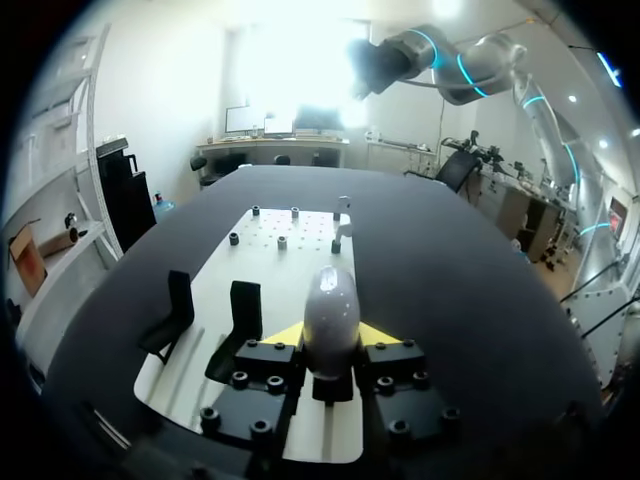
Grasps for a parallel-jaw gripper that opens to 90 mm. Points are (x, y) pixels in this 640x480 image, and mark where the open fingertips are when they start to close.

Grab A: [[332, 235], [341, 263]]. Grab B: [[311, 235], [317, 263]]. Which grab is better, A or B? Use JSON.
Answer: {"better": "A", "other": "misses"}

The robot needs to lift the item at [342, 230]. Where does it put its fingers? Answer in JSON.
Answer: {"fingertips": [[318, 248], [363, 250]]}

